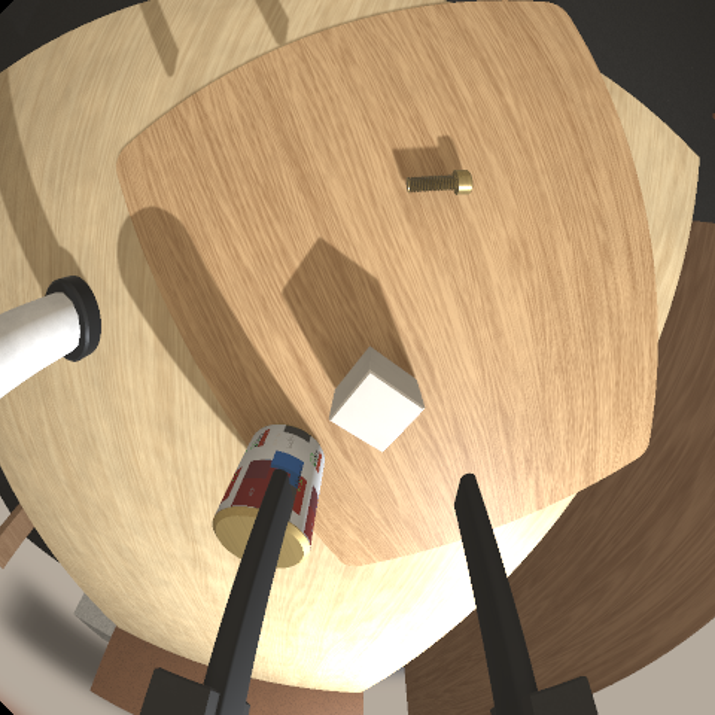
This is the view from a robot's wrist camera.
In the left-right direction, the can is displaced from the claw by 3.4 inches left.
In the left-right direction, the bolt is displaced from the claw by 2.1 inches right.
In the left-right direction, point [140, 203] is displaced from the claw by 8.0 inches left.
